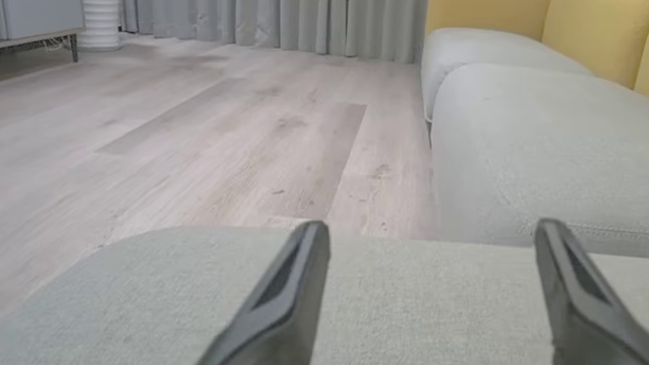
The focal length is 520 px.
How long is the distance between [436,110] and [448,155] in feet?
1.46

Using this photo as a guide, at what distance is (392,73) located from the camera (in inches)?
122.14

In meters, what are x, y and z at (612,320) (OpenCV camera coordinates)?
(0.043, 0.021, 0.071)

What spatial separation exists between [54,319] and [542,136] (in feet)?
2.22

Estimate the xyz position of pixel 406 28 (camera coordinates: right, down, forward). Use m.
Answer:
(0.553, -1.044, 3.489)

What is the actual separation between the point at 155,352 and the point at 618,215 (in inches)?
19.77

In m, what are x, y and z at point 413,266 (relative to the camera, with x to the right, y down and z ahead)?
(0.066, 0.064, 0.385)

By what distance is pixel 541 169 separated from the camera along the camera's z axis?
2.145 ft

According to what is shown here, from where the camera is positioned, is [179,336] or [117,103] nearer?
[179,336]

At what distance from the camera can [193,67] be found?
9.362 feet

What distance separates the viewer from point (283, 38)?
11.947ft

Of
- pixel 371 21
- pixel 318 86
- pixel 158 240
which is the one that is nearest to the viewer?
pixel 158 240

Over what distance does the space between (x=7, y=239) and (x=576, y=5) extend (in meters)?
2.08

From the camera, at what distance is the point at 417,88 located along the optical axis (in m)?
2.73

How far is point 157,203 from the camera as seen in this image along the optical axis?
1.33 metres

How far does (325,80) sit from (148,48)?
3.742ft

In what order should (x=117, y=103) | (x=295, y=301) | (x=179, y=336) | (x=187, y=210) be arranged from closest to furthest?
(x=295, y=301), (x=179, y=336), (x=187, y=210), (x=117, y=103)

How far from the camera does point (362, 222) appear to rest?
126.7cm

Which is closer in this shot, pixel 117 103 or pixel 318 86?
pixel 117 103

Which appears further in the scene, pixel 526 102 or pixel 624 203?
pixel 526 102

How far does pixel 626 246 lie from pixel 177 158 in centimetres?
133.8

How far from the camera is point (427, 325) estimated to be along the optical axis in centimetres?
30.7

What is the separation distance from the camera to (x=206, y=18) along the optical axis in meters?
3.67
